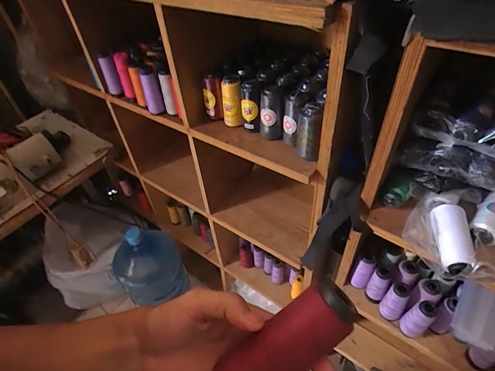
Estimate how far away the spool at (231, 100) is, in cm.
68.0
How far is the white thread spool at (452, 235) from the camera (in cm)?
46.7
